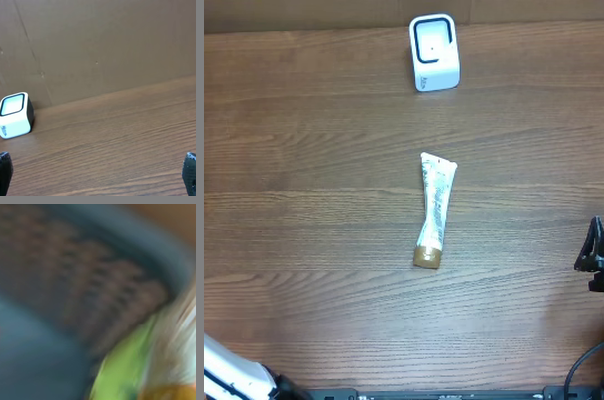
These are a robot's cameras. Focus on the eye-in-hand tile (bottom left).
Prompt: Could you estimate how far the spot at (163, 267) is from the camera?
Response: approximately 28.7 cm

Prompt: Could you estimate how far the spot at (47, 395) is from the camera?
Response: approximately 47.5 cm

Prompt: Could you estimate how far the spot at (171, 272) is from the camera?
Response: approximately 28.4 cm

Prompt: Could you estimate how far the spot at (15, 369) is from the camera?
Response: approximately 48.1 cm

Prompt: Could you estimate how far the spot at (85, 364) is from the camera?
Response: approximately 49.7 cm

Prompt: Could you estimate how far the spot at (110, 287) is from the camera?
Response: approximately 35.6 cm

